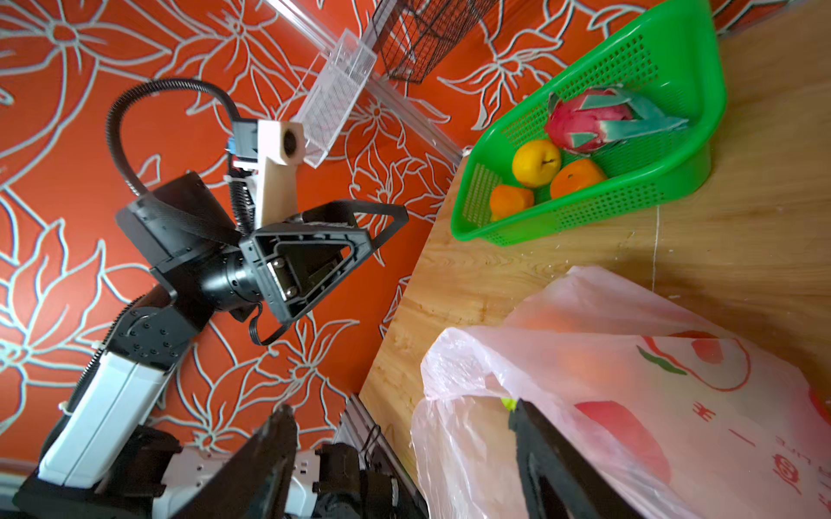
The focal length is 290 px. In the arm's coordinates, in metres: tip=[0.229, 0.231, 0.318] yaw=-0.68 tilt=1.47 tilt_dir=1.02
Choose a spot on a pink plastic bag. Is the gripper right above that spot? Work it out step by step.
Pink plastic bag: pixel (697, 420)
Going straight down, the gripper lands: below the image
Gap right in the image ≈ 0.040 m
Gap up in the image ≈ 0.038 m
Image right, in the arm's axes = (cos(yaw), sin(yaw)) = (cos(-0.68), sin(-0.68)) = (0.778, -0.629)
Image up, in the arm's axes = (-sin(yaw), cos(yaw)) = (0.629, 0.778)
Move = gap right * image right + gap up * image up = 0.040 * (0.778, -0.629) + 0.038 * (0.629, 0.778) = (0.055, 0.004) m
Goal = tip + move = (0.229, 0.231) + (0.055, 0.004) = (0.284, 0.235) m
Distance to move = sqrt(0.055^2 + 0.004^2) = 0.055 m
Lined up (within 0.02 m)? 0.055 >= 0.02, so no
